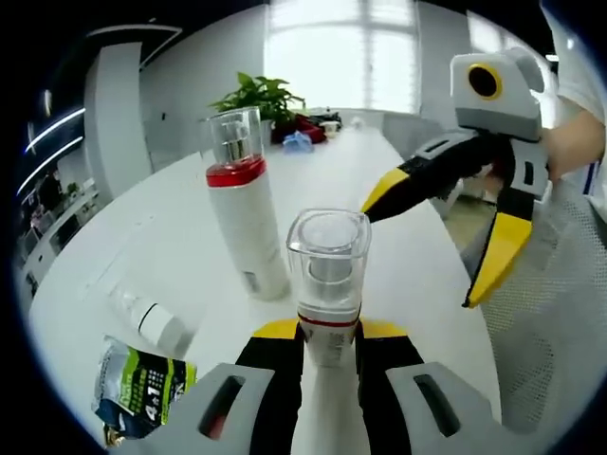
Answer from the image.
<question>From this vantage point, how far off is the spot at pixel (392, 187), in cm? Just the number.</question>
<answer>12.7</answer>
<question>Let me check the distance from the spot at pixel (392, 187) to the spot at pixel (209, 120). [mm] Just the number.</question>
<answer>126</answer>
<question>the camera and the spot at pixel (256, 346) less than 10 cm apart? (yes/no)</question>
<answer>yes</answer>
